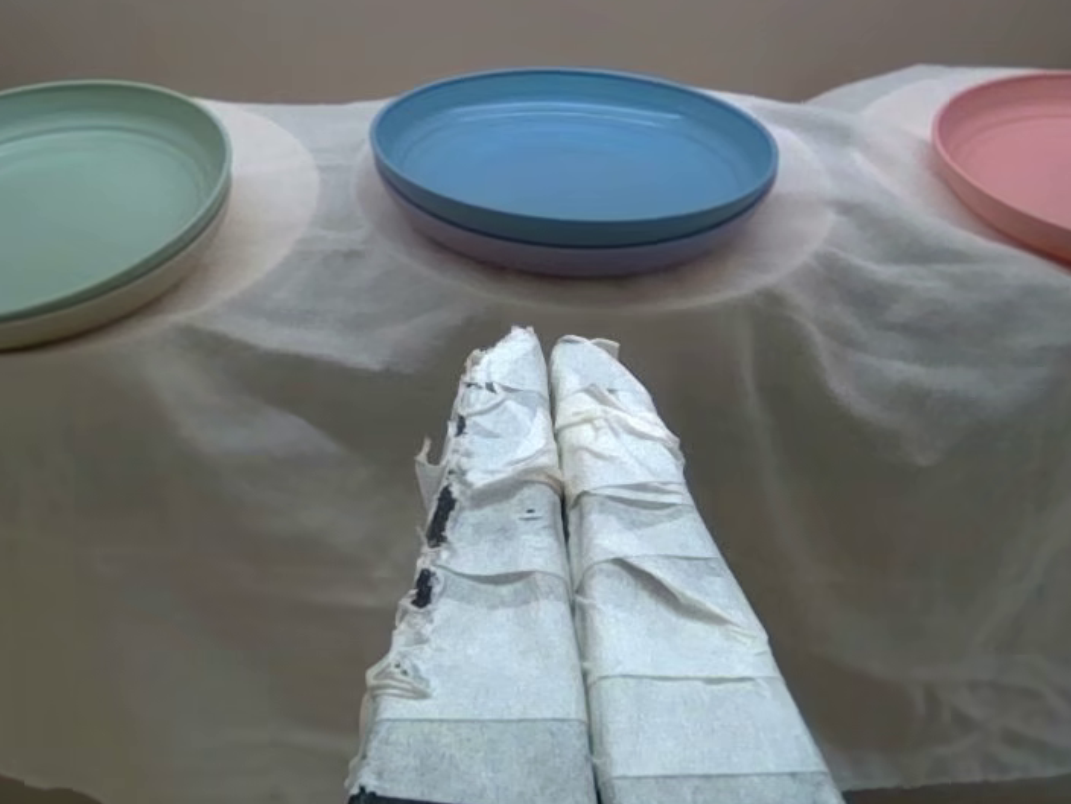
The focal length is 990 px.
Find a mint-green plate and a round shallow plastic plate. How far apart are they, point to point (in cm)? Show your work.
Mint-green plate: pixel (12, 207), depth ≈ 47.2 cm
Round shallow plastic plate: pixel (566, 157), depth ≈ 50.8 cm
Offset across the image ≈ 27.1 cm
Depth offset = 50.8 - 47.2 = 3.6 cm
Distance = sqrt(offset across the image^2 + depth offset^2) = sqrt(27.1^2 + 3.6^2) = 27.3 cm
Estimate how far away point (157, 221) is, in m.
0.454
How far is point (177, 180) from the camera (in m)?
0.475
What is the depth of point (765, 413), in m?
0.434
